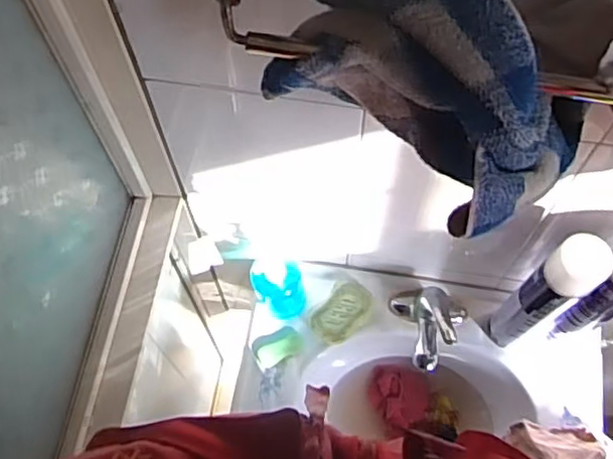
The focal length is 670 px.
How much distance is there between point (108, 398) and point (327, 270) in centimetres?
40.8

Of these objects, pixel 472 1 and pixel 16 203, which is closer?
pixel 472 1

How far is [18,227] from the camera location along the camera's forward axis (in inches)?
26.24

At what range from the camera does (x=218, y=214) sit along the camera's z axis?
1.03 meters

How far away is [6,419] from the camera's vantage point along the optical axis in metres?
0.69

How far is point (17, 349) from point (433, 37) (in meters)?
0.53

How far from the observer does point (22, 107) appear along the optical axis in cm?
61.4

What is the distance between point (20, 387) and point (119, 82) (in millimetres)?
341

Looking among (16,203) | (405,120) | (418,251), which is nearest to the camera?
(405,120)

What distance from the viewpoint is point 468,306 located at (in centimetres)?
111.6

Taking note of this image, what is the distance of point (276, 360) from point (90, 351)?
31.1 centimetres

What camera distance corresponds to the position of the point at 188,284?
1.23m

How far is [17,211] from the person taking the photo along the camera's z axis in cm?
63.8

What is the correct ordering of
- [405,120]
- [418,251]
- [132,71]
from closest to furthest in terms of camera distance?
[405,120], [132,71], [418,251]

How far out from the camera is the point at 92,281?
86.0 centimetres

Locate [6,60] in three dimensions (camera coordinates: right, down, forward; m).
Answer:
(-0.255, -0.143, 0.575)

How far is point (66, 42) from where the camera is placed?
25.57 inches

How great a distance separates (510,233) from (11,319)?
28.73 inches

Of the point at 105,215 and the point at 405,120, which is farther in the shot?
the point at 105,215

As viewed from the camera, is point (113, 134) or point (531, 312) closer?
point (113, 134)

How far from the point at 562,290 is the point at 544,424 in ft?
1.15

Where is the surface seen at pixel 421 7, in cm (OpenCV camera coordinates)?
(7.4, -14.3, 43.4)

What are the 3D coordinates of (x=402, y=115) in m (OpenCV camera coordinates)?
(0.070, -0.083, 0.489)
